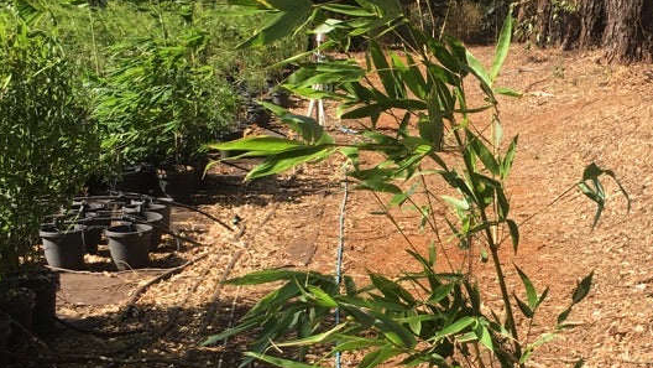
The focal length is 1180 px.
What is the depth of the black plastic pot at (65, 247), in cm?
761.3
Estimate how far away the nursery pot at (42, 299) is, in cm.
587.1
